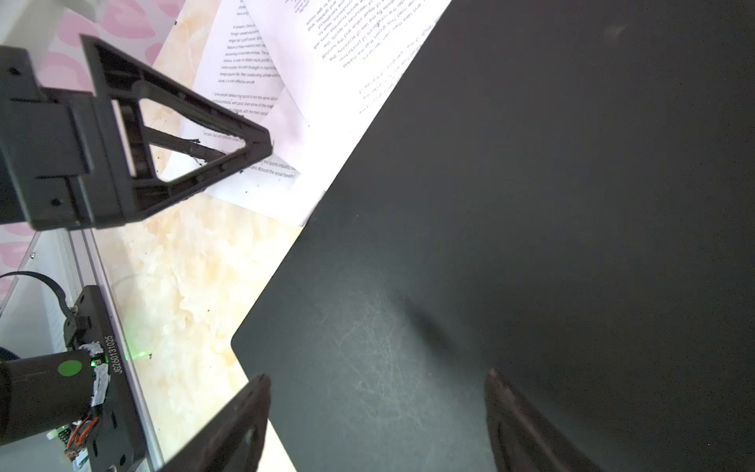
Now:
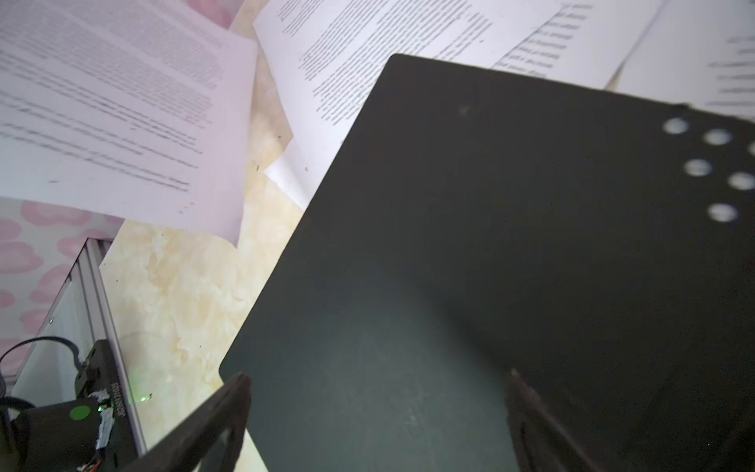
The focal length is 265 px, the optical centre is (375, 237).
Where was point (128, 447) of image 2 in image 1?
[127, 408]
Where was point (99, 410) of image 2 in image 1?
[92, 365]
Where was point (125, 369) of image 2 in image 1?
[120, 320]
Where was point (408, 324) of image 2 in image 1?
[495, 327]
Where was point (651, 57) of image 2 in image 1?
out of view
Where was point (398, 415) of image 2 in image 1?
[472, 435]
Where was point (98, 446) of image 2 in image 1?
[93, 403]
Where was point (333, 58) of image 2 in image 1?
out of view
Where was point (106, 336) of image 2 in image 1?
[96, 282]
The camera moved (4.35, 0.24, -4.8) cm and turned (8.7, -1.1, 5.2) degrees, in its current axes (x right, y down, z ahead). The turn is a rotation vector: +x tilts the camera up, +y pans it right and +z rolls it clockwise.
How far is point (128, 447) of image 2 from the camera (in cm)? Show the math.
Same point in image 1: (127, 408)
Lens distortion: small, but non-square pixels can throw off triangulation
Depth by eye ≈ 26.9 cm
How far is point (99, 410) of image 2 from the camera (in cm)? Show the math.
Same point in image 1: (92, 365)
Lens distortion: small, but non-square pixels can throw off triangulation
Depth by eye ≈ 28.4 cm
